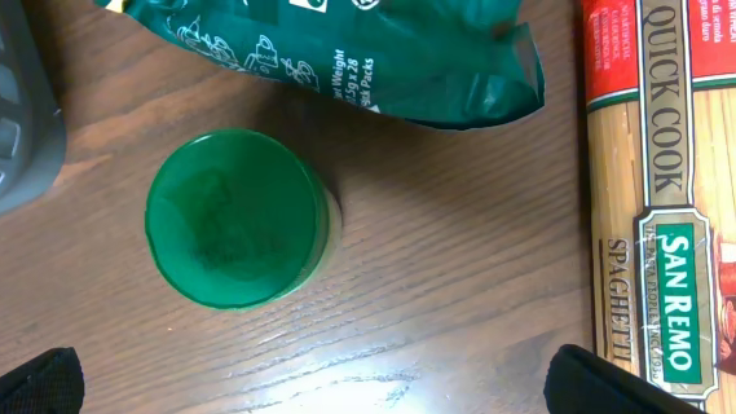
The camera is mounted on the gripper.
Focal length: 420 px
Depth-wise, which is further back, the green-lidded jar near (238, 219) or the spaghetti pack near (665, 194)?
the spaghetti pack

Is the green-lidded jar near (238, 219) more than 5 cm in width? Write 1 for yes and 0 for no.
1

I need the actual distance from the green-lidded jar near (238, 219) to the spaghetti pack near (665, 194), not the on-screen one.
roughly 17.7 cm

